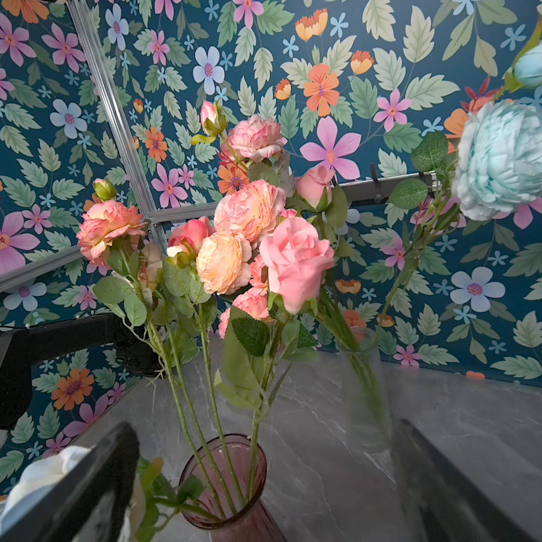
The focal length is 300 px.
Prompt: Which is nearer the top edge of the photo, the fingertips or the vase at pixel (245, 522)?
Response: the fingertips

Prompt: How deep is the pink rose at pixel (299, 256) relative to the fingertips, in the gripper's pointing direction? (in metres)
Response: 0.126 meters

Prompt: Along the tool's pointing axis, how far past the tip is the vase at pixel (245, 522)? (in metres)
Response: 0.097 meters

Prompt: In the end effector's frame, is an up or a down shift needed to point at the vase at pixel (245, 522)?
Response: down

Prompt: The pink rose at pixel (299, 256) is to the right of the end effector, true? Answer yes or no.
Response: yes

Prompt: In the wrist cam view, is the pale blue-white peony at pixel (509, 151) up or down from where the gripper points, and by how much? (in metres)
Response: 0.060 meters up

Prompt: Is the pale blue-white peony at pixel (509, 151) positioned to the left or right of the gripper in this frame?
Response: right

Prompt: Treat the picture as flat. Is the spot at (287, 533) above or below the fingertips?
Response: below

